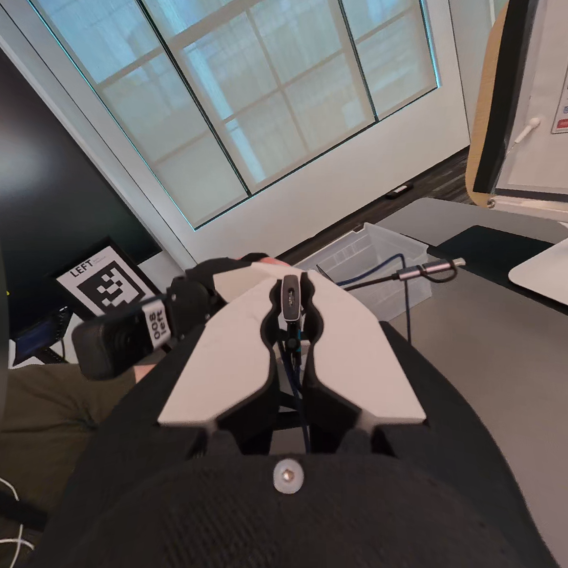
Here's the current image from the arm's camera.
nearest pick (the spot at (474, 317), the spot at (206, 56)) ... The spot at (474, 317).
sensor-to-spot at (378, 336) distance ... 0.09 m.
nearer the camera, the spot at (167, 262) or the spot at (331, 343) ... The spot at (331, 343).
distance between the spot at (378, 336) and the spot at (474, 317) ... 0.39 m.
